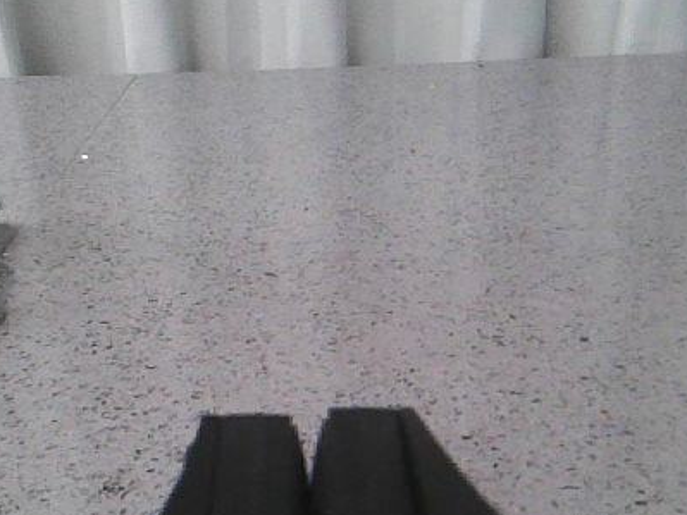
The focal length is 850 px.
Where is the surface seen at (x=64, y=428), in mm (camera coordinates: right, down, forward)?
(-88, 54, 263)

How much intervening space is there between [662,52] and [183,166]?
16.70 inches

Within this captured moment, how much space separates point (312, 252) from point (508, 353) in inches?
4.28

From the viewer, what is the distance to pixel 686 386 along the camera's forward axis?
283mm

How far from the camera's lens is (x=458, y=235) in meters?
0.39

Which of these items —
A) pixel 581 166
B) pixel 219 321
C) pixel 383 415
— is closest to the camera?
pixel 383 415

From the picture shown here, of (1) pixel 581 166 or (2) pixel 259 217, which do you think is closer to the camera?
(2) pixel 259 217

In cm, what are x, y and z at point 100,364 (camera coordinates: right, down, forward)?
(-8.6, 3.8, 29.5)

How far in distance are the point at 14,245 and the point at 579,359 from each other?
9.85 inches

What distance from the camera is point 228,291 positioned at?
0.34 metres

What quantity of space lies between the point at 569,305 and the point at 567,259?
0.04 metres

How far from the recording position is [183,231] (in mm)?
395

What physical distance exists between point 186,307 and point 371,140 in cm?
21.7

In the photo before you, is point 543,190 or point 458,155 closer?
point 543,190

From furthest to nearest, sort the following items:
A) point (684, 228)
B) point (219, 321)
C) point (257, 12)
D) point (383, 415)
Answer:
point (257, 12)
point (684, 228)
point (219, 321)
point (383, 415)

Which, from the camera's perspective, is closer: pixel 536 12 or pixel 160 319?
pixel 160 319

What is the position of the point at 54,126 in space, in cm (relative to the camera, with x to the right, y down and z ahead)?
(-19.1, -8.7, 55.0)

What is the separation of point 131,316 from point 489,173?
0.718 ft

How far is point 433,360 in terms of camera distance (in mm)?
297

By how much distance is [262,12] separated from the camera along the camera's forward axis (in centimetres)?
68.5

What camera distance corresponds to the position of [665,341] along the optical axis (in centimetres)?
30.7

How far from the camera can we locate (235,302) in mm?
335

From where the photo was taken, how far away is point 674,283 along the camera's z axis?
0.34 metres
